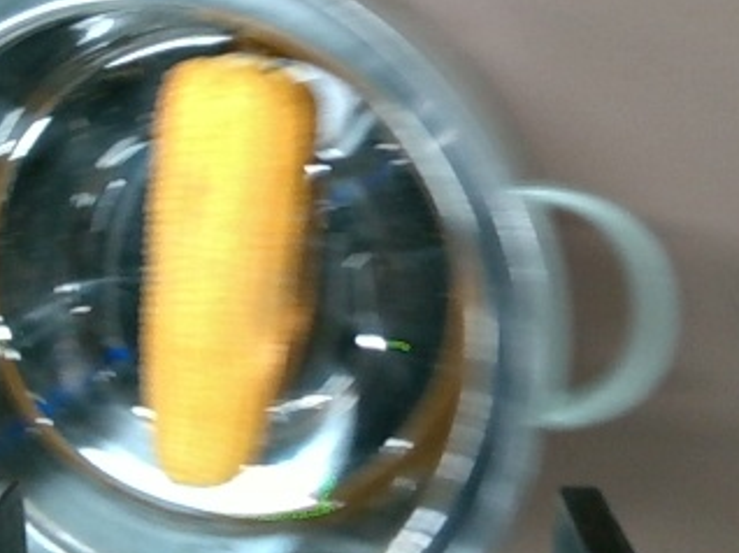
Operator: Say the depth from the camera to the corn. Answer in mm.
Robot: approx. 290 millimeters
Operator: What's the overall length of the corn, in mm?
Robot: approx. 149 millimeters
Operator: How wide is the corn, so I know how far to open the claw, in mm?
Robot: approx. 52 millimeters
